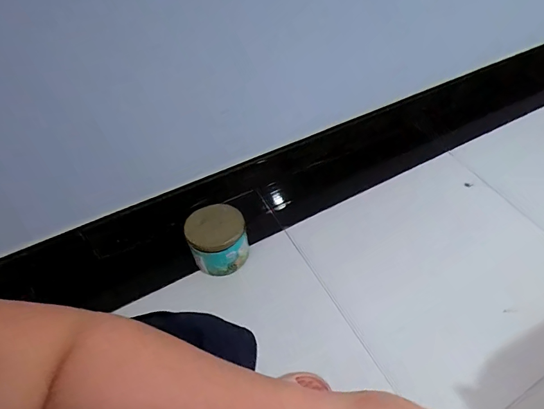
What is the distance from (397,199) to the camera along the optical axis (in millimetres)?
983

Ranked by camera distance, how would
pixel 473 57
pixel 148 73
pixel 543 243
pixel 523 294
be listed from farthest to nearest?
1. pixel 473 57
2. pixel 543 243
3. pixel 523 294
4. pixel 148 73

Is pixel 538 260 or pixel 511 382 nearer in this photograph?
pixel 511 382

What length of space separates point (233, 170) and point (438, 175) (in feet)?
1.940

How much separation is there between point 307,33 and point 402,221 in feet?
1.696

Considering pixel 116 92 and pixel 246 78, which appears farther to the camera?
pixel 246 78

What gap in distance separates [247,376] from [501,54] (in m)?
1.371

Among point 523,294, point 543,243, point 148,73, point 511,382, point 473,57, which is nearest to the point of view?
point 148,73

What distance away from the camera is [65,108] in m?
0.604

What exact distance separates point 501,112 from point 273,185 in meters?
0.990

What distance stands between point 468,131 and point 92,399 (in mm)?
1470

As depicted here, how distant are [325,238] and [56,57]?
675 millimetres

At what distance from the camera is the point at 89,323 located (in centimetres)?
29.7

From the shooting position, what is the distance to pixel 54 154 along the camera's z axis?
2.316 ft

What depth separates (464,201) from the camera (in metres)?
0.977

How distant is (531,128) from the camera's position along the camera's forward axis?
1186mm

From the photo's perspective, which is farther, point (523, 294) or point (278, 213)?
point (278, 213)

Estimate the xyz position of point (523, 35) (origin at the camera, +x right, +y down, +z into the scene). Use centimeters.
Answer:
(85.3, -57.1, 118.0)

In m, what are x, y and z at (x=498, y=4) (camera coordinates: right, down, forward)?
(0.688, -0.604, 1.064)

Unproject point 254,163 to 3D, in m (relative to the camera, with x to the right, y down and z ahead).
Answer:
(-0.043, -0.109, 0.986)

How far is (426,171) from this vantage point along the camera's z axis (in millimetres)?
1060

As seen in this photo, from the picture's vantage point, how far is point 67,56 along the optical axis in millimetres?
479

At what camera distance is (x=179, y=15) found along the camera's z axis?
42.4 cm
